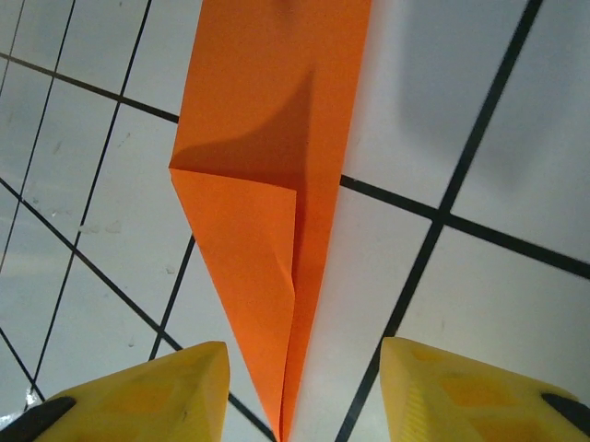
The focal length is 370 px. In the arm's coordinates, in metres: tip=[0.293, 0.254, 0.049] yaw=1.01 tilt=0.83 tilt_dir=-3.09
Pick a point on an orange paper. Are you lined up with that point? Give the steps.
Orange paper: at (267, 110)
Spot straight below the gripper: (359, 341)
Error right in the picture ≈ -0.033 m
Error up in the picture ≈ 0.092 m
Picture right, in the arm's axes = (cos(yaw), sin(yaw)) = (cos(1.01), sin(1.01)) = (0.532, 0.847)
Picture up, in the arm's axes = (-sin(yaw), cos(yaw)) = (-0.847, 0.532)
Move = error right × picture right + error up × picture up = -0.033 × (0.532, 0.847) + 0.092 × (-0.847, 0.532) = (-0.095, 0.021) m
Goal = tip + move = (0.293, 0.254) + (-0.095, 0.021) = (0.198, 0.275) m
Length of the move = √((-0.095)² + 0.021²) = 0.097 m
Lined up (within 0.02 m)? 0.097 ≥ 0.02, so no
